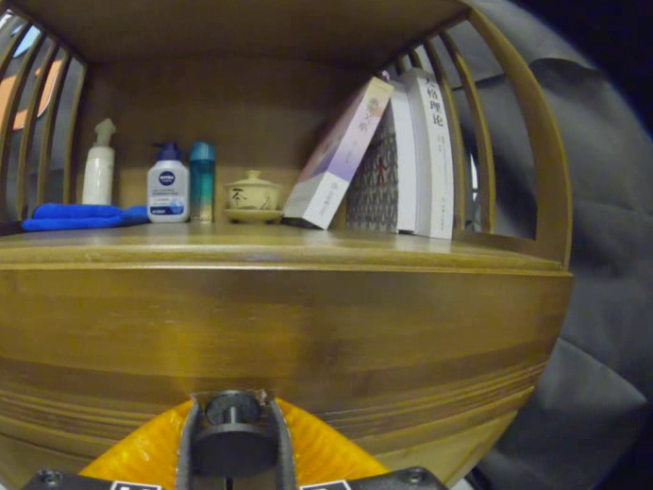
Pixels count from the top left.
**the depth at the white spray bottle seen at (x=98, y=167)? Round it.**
0.34 m

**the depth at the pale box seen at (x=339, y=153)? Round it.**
0.33 m

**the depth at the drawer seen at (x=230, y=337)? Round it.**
0.13 m

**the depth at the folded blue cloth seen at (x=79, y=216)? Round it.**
0.26 m

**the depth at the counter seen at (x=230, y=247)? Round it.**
0.13 m

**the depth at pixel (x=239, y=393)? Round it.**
0.12 m

